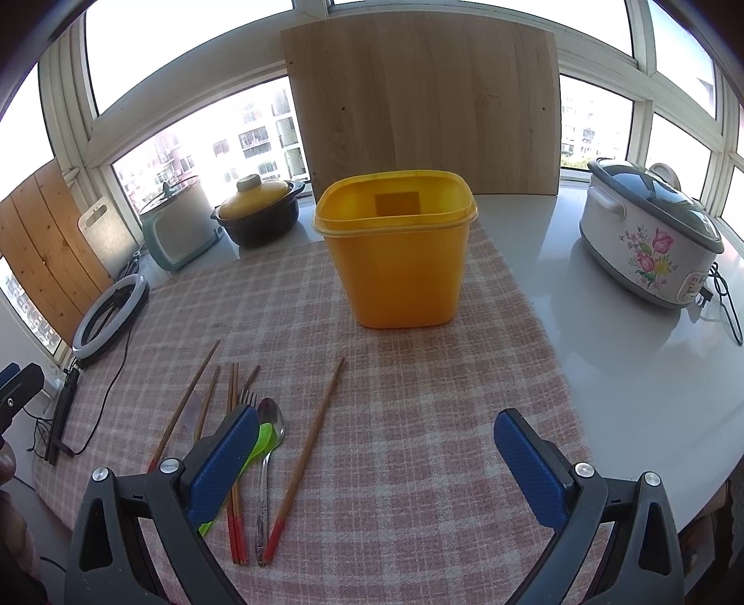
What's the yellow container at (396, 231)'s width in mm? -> 120 mm
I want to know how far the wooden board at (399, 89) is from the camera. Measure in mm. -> 395 mm
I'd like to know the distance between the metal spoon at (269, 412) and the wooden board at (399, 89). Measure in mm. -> 555 mm
